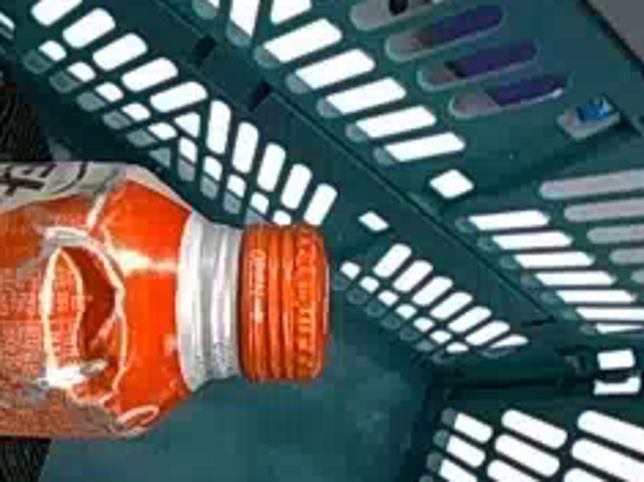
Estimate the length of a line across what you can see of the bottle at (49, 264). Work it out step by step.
Actual span ≈ 6.3 cm
Edges: (49, 165), (49, 436)
Span in the image = 436 - 165 = 271 px
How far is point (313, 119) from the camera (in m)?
0.212
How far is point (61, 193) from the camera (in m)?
0.133
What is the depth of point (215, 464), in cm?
29.4
